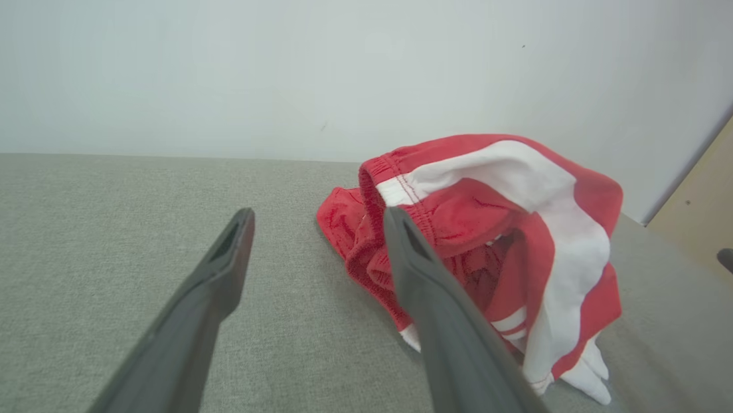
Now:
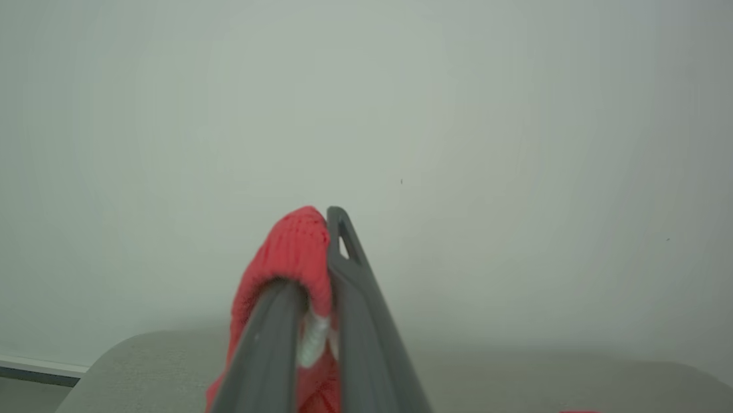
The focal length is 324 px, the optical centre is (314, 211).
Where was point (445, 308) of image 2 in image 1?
[317, 124]
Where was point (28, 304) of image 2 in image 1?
out of view
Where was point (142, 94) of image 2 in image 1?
out of view
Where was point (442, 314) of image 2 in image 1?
[315, 132]
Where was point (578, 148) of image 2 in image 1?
out of view
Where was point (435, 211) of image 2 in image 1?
out of view
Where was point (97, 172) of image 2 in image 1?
out of view
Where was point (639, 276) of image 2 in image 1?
[513, 88]
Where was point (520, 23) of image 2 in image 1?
out of view
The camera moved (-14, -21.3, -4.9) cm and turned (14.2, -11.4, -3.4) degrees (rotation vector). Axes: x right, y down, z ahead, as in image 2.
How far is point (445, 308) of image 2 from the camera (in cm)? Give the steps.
Match in image 1: (317, 124)
Lens distortion: small
With the camera's turn undone = (317, 124) rotated by (-14.2, 11.4, 3.4) degrees = (384, 208)
Disparity in y = 208 - 308 = -100 px
Pixels from centre = 208 - 211 = -3 px
Depth = (focal length × move down - pixels from centre × move ahead) / disparity = (324 × (-21.3) - (-3) × (-4.9)) / (-100) = (-6901.2 - 14.7) / (-100) = -6915.9 / (-100) = 69.2 cm
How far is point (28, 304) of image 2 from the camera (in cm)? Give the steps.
Match in image 1: out of view, so can't triangulate
Depth ≈ 64.4 cm
